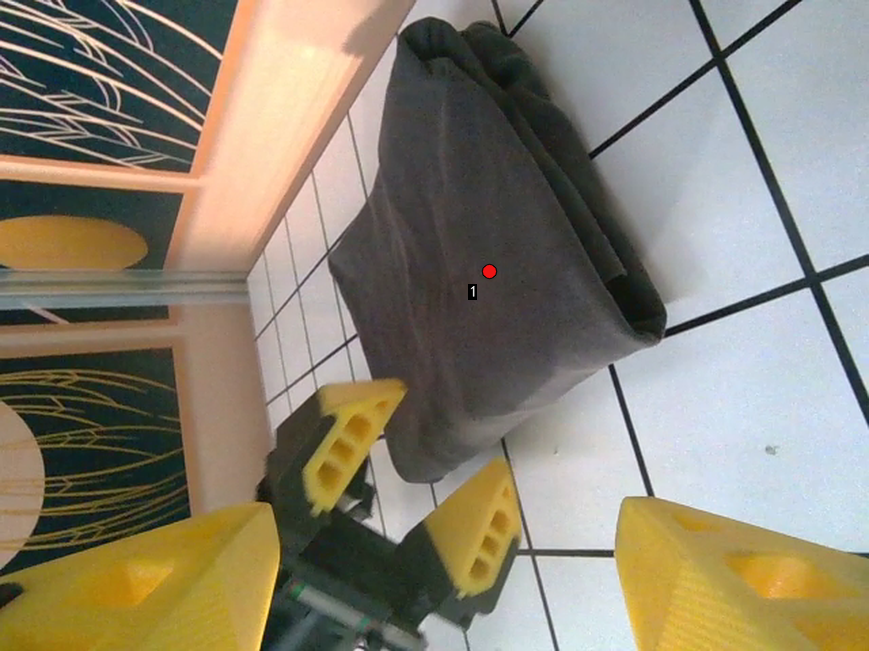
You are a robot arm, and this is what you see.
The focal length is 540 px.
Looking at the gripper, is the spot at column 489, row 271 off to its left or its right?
right
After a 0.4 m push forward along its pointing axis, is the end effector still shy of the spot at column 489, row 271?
nope
